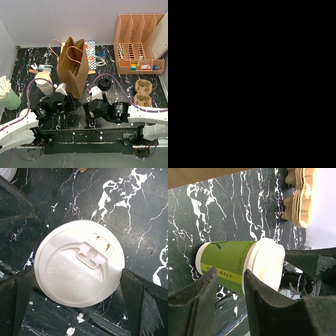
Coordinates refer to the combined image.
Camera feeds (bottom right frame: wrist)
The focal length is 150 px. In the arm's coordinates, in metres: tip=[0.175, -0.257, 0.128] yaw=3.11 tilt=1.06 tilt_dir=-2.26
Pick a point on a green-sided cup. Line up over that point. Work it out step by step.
Green-sided cup: pixel (226, 260)
Where the gripper would land: (173, 259)
Error right in the picture ≈ 0.034 m
Error up in the picture ≈ 0.002 m
Picture right, in the arm's axes = (cos(yaw), sin(yaw)) = (cos(3.11), sin(3.11)) = (-1.000, 0.032)
Picture up, in the arm's axes = (-sin(yaw), cos(yaw)) = (-0.032, -1.000)
Move = error right × picture right + error up × picture up = 0.034 × (-1.000, 0.032) + 0.002 × (-0.032, -1.000) = (-0.034, -0.001) m
New position = tip + move = (0.175, -0.257) + (-0.034, -0.001) = (0.141, -0.258) m
Distance to move = √((-0.034)² + (-0.001)²) = 0.034 m
Already lined up (within 0.02 m)? 0.034 ≥ 0.02, so no
